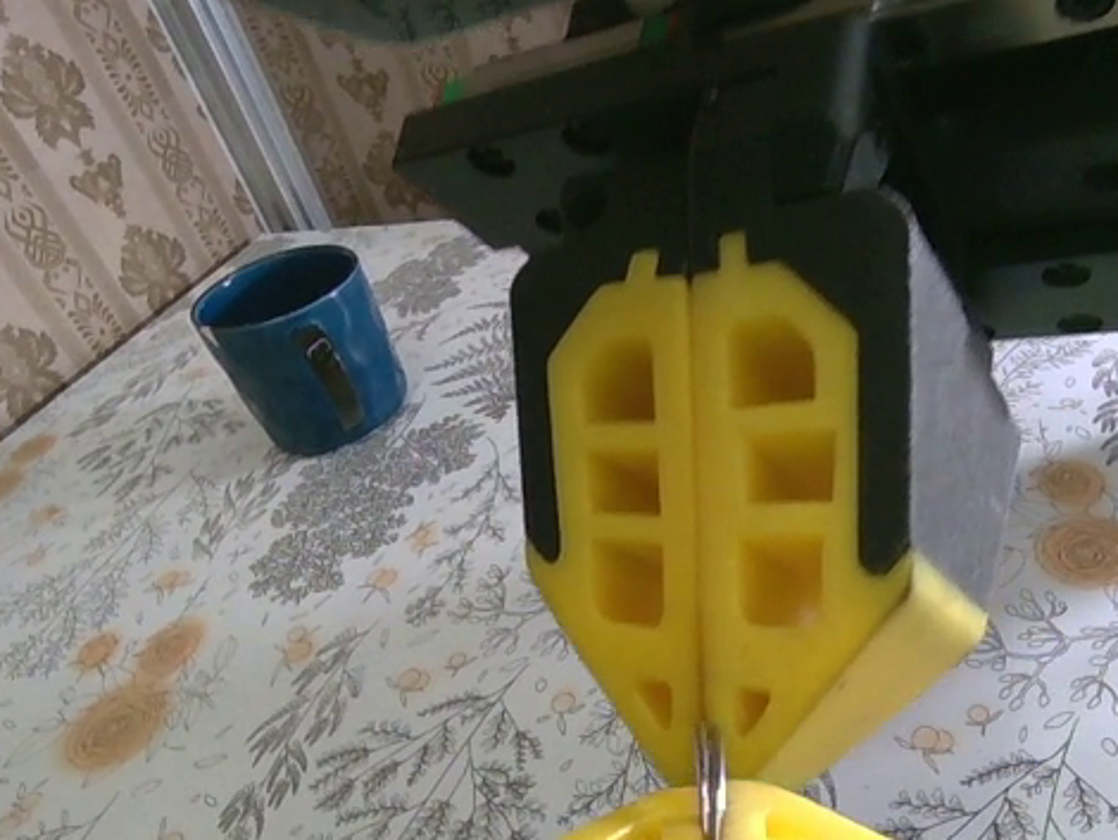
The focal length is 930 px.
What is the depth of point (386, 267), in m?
0.695
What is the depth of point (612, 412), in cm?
11.6
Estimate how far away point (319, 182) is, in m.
0.829
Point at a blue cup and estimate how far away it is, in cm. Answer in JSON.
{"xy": [293, 324], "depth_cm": 45.4}
